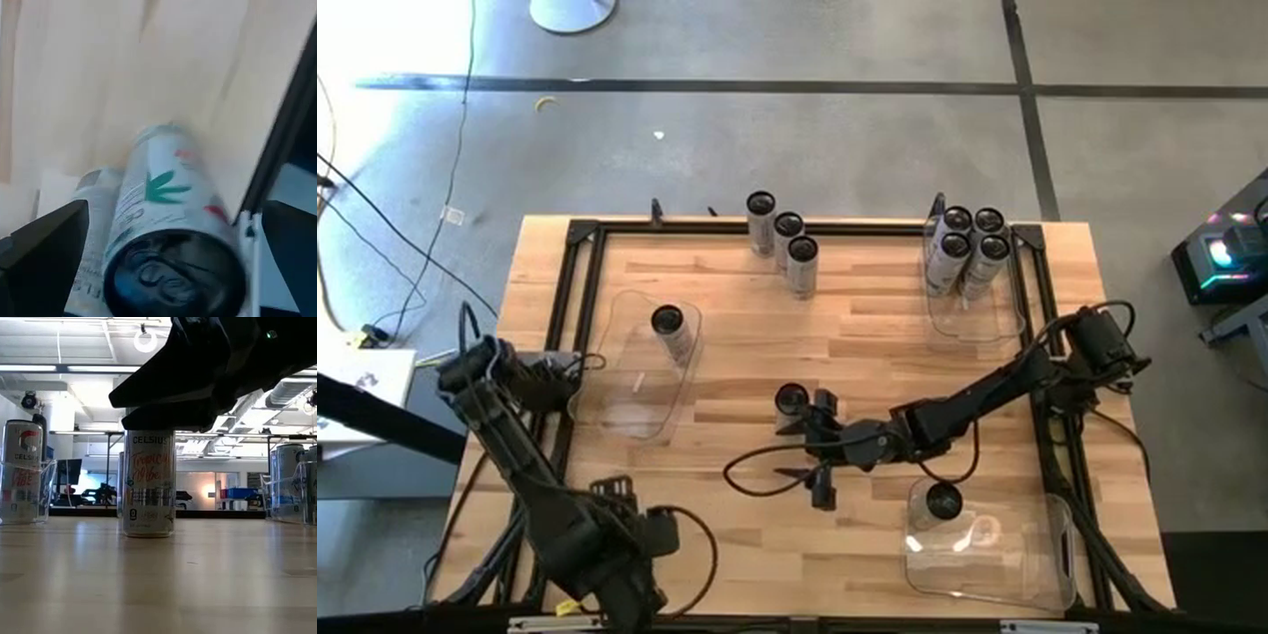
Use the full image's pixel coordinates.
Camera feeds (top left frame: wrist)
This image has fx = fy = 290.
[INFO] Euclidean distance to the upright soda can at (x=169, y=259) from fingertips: 0.017 meters
